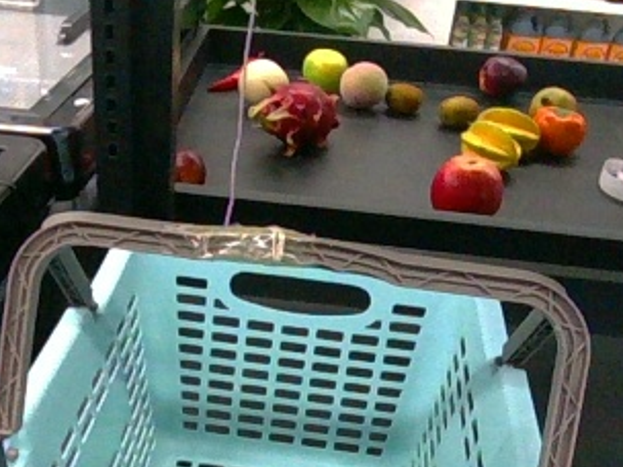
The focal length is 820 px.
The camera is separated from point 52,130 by 0.902 m.
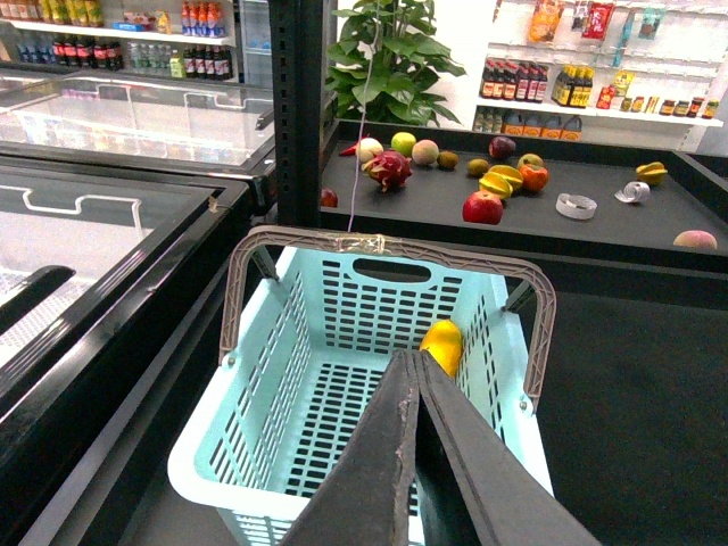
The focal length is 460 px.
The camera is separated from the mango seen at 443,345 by 0.619 m.
